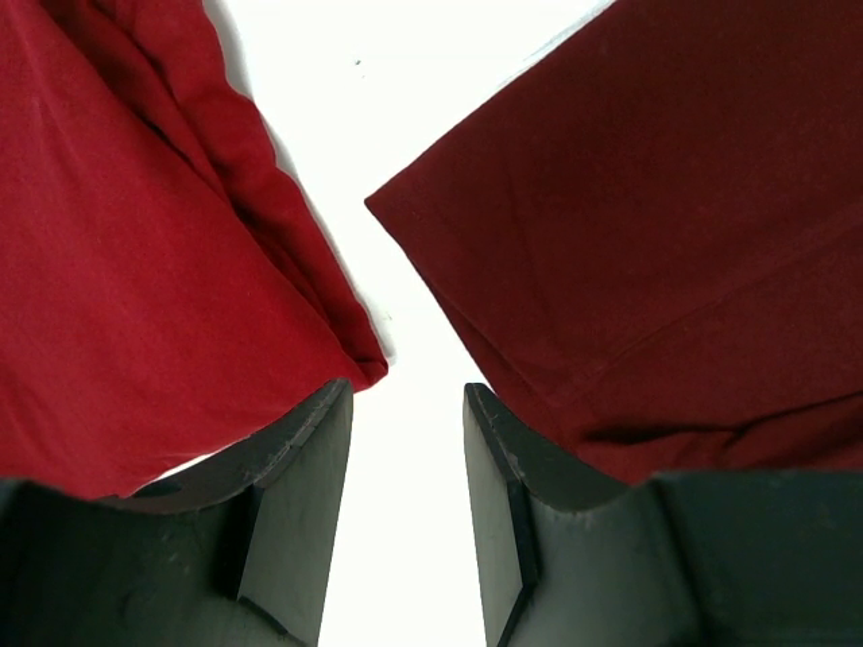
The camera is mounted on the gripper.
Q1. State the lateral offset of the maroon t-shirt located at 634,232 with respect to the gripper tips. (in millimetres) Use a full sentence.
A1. Measured left/right from the fingertips, the maroon t-shirt located at 634,232 sits 84 millimetres right.

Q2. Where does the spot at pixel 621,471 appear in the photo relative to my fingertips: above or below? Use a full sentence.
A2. The spot at pixel 621,471 appears below the fingertips in the photo.

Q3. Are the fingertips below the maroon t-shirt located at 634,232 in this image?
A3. Yes.

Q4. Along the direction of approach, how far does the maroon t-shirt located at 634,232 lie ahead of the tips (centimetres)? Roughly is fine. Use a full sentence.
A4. Ignoring sideways offset, the maroon t-shirt located at 634,232 is ahead of the fingertips along the tool axis by 7 centimetres.

